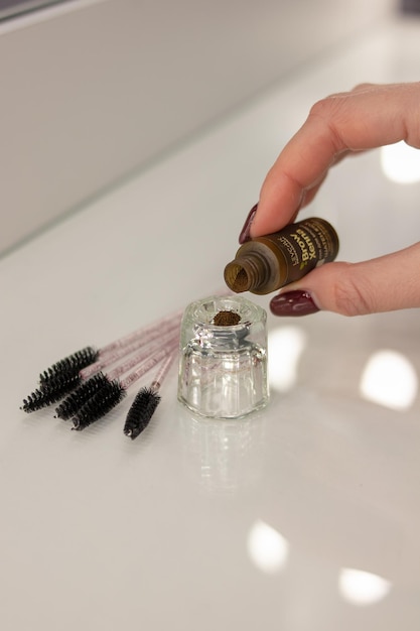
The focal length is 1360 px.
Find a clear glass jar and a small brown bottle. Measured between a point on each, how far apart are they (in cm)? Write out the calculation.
Clear glass jar: at (224, 359), depth ≈ 43.8 cm
Small brown bottle: at (282, 256), depth ≈ 44.0 cm
Difference in the image plane ≈ 3.8 cm
Depth difference = 44.0 − 43.8 = 0.2 cm
Total distance = √(difference in the image plane² + depth difference²) = √(3.8² + 0.2²) = 3.8 cm
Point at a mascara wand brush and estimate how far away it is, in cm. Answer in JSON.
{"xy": [106, 358], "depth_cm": 45.7}
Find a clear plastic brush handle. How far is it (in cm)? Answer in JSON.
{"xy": [129, 349], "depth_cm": 46.2}
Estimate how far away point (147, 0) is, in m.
0.581
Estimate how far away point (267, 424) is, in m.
0.433
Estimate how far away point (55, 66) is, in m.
0.531
